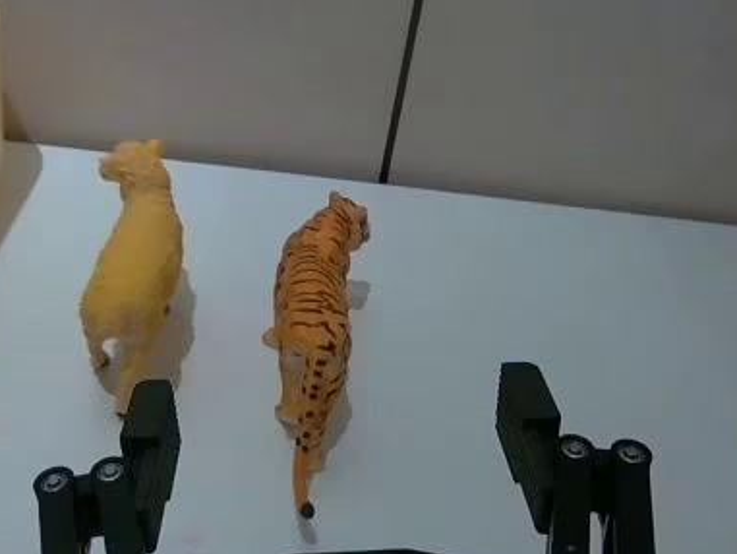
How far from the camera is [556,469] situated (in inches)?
6.06

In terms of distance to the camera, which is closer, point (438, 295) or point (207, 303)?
point (207, 303)

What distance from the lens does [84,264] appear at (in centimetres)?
33.2

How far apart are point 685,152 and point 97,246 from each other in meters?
0.327

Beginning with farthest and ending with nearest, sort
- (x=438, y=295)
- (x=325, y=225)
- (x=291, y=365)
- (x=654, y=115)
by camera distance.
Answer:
(x=654, y=115) > (x=438, y=295) > (x=325, y=225) > (x=291, y=365)

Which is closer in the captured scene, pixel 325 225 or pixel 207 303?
pixel 325 225

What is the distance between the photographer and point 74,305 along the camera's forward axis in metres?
0.313

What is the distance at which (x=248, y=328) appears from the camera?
325 mm

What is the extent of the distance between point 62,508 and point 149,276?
4.65 inches

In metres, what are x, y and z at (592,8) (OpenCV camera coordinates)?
(0.113, -0.136, 0.383)

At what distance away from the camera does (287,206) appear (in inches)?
15.64

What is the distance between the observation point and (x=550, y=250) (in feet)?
1.356

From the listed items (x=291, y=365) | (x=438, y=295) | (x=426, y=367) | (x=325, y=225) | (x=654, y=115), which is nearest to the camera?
(x=291, y=365)

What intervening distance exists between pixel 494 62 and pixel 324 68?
9.0cm

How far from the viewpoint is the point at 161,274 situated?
25.8 centimetres

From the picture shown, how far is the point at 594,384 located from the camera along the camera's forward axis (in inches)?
13.47

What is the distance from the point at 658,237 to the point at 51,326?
32.8 centimetres

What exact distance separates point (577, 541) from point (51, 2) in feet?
1.148

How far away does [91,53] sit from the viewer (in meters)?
0.382

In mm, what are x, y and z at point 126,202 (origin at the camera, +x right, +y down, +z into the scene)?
(-91, -28, 281)

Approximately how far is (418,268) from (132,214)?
156mm

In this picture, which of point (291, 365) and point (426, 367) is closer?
point (291, 365)

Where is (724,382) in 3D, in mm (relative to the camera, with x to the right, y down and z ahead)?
(162, 48, 357)
